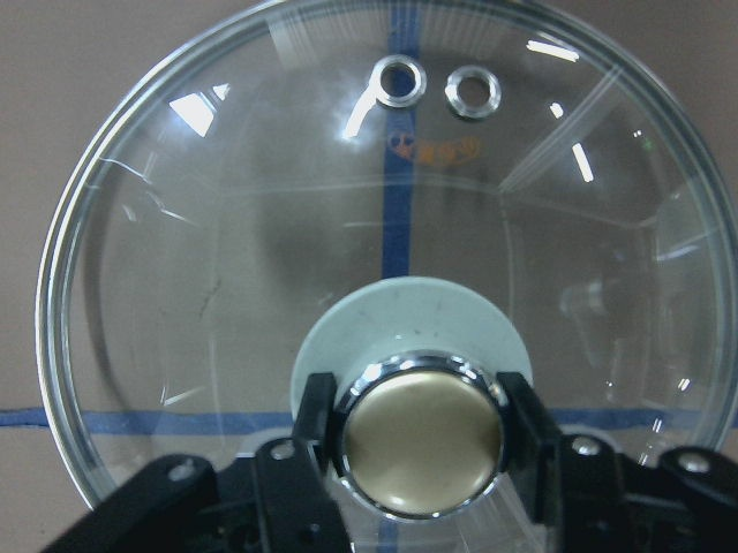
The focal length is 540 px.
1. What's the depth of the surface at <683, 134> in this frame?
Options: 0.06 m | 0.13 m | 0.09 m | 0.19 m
0.19 m
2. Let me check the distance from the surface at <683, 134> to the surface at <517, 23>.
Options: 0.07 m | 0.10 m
0.07 m
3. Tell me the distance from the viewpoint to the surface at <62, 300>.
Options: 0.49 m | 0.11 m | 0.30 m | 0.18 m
0.18 m
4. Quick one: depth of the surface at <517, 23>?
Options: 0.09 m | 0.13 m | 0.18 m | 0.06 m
0.18 m
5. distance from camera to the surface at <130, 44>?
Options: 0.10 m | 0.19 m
0.19 m
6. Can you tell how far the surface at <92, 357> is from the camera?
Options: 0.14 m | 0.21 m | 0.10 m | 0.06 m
0.21 m
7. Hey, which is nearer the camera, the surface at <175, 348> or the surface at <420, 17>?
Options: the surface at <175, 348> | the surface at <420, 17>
the surface at <420, 17>
